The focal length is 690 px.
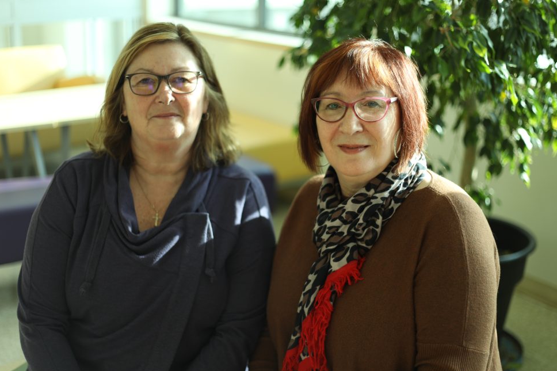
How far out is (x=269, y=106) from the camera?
5232 mm

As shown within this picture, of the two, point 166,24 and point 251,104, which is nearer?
point 166,24

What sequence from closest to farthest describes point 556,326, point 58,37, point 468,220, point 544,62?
point 468,220 → point 544,62 → point 556,326 → point 58,37

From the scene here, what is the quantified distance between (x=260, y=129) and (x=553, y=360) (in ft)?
8.50

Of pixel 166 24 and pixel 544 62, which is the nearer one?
pixel 166 24

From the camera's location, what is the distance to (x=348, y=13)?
2.18 metres

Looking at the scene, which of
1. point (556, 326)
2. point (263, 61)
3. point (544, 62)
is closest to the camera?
point (544, 62)

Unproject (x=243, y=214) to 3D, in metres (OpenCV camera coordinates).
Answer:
(-0.09, 0.07, 1.75)

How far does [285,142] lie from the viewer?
4532 mm

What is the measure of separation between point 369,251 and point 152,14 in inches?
220

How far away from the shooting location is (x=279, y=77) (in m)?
5.06

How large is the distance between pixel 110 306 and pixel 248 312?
0.34 m

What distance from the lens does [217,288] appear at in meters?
1.71

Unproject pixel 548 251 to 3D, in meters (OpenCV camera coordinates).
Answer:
(1.29, 0.31, 3.29)

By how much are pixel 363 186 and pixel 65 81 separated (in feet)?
13.6

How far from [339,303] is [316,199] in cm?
32

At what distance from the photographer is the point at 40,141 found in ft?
16.2

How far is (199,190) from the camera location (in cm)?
175

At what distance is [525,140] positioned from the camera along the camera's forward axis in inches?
84.3

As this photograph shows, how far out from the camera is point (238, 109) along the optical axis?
18.5ft

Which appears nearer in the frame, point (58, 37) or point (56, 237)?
point (56, 237)

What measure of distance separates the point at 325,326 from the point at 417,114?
0.50m

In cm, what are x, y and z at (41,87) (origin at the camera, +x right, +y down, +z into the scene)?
(-179, -74, 526)
